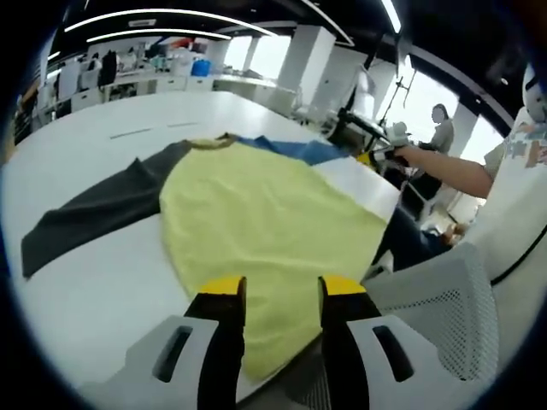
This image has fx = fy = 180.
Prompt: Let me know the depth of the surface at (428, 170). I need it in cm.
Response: 37.2 cm.

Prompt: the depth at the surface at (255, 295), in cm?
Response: 17.5 cm.

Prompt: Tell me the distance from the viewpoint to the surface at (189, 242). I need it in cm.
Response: 19.5 cm.

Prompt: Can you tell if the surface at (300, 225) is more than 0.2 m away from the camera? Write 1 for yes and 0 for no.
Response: 1

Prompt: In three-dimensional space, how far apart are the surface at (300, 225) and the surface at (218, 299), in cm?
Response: 20.9 cm.

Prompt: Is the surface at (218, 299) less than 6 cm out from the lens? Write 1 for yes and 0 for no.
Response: 0

